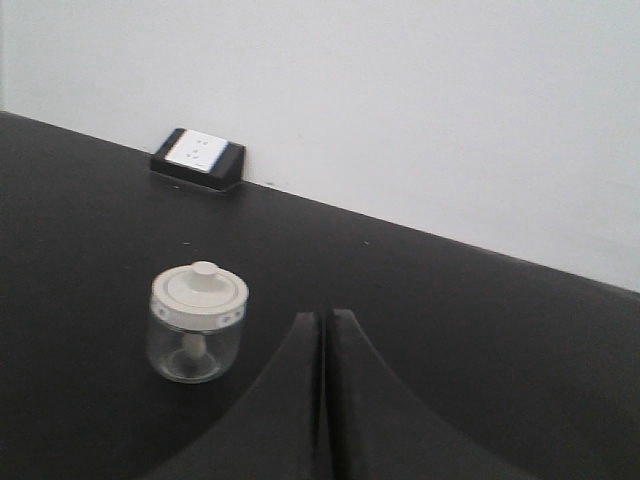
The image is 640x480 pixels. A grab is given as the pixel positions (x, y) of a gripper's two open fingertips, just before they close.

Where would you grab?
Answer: [[146, 294], [251, 302]]

